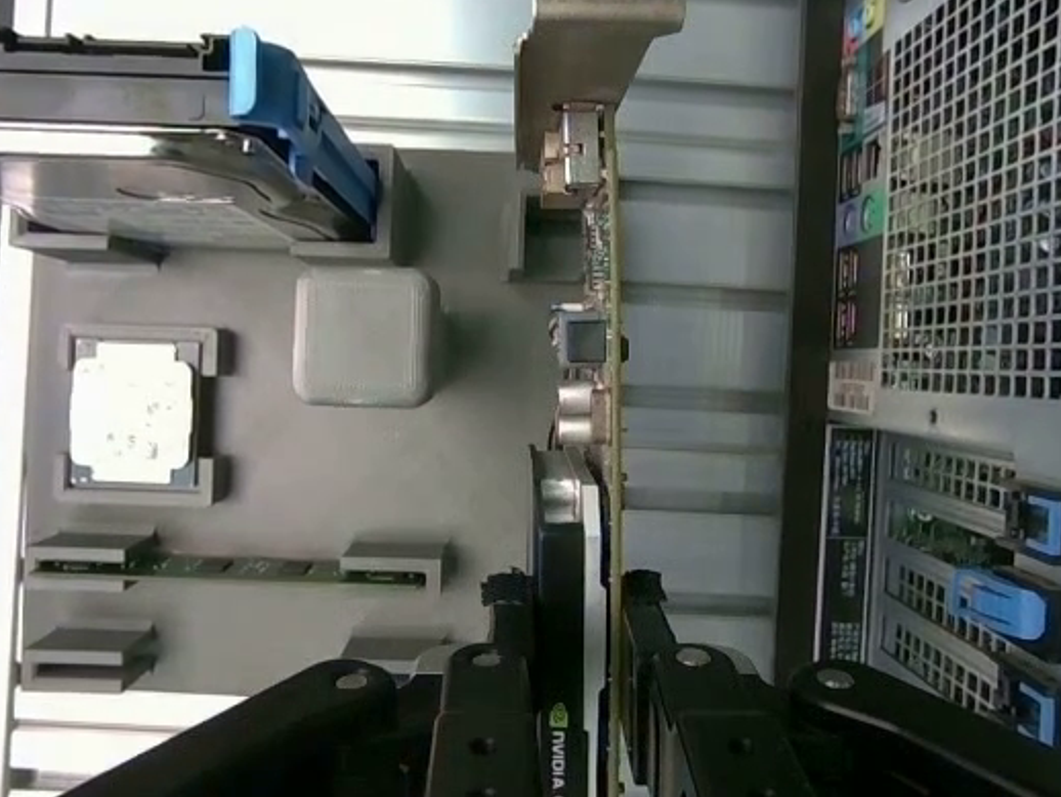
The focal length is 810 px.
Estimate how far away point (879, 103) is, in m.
0.264
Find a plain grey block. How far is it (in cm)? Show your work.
Pixel: (363, 322)
Endpoints: (296, 334), (435, 339)
Size in the image = √((435 - 296)² + (339 - 334)²) = 139 px
Physical size ≈ 2.8 cm
Depth = focal length × physical size / size in the image = 810 × 2.8 / 139 = 16.3 cm
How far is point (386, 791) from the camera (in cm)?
9.5
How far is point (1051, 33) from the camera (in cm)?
18.2
